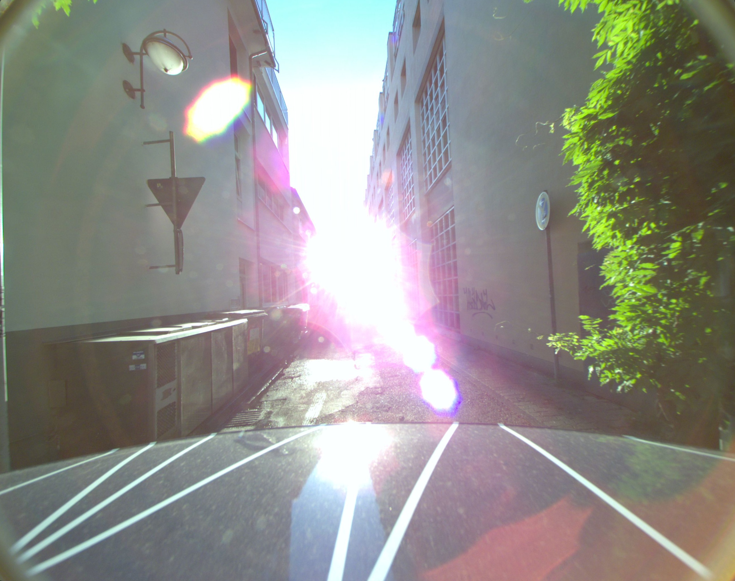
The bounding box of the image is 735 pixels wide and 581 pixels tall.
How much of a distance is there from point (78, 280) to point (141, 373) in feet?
4.61

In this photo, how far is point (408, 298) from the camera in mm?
15937

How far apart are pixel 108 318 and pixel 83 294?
39 cm

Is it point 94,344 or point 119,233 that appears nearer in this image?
point 94,344

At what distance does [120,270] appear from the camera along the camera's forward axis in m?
3.31

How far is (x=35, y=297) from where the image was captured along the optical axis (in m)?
2.42

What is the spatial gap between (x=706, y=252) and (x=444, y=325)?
9.00 meters

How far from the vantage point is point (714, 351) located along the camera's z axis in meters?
1.50

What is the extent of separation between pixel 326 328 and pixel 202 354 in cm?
1188

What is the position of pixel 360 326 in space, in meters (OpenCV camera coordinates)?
(-0.50, 1.97, 15.22)

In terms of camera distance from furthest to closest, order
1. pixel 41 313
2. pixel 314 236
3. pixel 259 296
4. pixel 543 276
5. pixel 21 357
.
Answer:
pixel 314 236 > pixel 259 296 > pixel 543 276 > pixel 41 313 > pixel 21 357

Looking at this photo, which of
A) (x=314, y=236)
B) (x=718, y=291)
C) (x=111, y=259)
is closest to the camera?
(x=718, y=291)

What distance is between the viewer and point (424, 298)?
1146 centimetres

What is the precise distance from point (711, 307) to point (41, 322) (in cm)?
509

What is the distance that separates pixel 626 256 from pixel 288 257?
465 inches

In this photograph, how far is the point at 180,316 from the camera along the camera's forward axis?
4412 millimetres

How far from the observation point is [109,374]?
2.41m

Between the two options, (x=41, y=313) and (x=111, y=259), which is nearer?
(x=41, y=313)

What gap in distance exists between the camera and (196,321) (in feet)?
16.0

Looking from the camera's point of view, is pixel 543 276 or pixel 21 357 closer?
pixel 21 357

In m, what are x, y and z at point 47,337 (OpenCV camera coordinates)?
(-3.09, 0.42, 2.48)

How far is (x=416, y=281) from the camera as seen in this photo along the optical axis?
1413 cm

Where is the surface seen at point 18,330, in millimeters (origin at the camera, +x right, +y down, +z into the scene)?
(-3019, 317, 2224)
